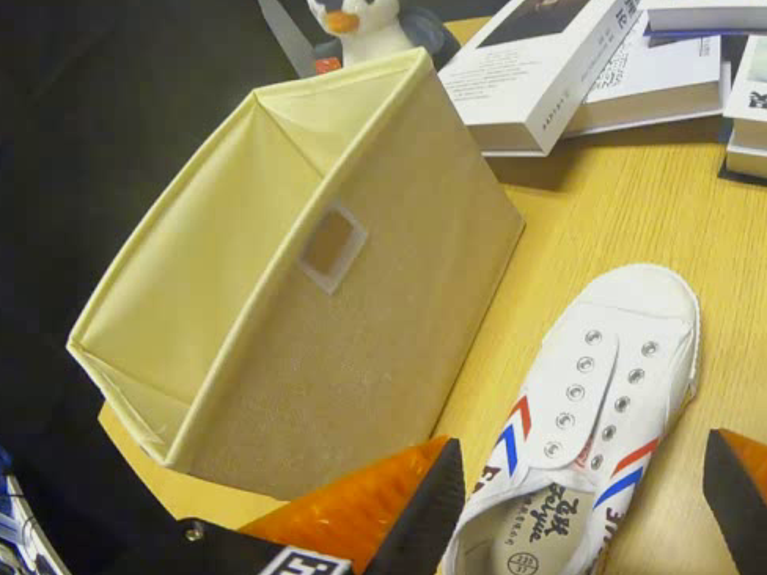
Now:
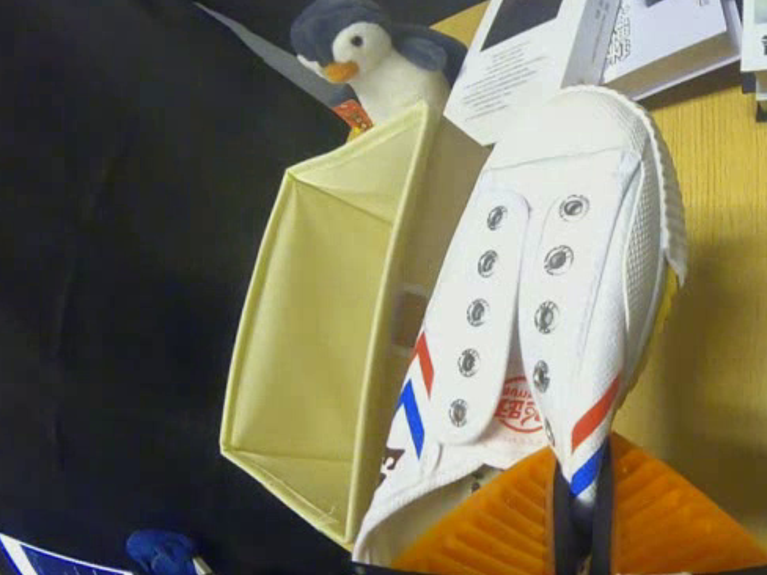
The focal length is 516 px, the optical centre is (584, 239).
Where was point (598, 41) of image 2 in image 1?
[592, 65]
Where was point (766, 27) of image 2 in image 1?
[756, 85]
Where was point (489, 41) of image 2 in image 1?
[488, 41]
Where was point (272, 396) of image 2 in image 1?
[144, 304]
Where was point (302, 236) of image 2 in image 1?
[240, 156]
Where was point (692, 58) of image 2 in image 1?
[677, 100]
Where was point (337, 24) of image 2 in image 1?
out of view
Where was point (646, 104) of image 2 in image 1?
[614, 137]
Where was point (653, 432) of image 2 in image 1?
hidden
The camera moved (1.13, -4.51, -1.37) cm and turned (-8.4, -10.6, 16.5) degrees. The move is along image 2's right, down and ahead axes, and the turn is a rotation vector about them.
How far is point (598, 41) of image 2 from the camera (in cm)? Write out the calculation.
Same point in image 1: (592, 65)
Lens distortion: too large to triangulate
Depth by eye ≈ 38.1 cm
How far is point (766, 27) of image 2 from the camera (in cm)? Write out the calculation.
Same point in image 1: (756, 85)
Lens distortion: too large to triangulate
Depth by eye ≈ 28.9 cm
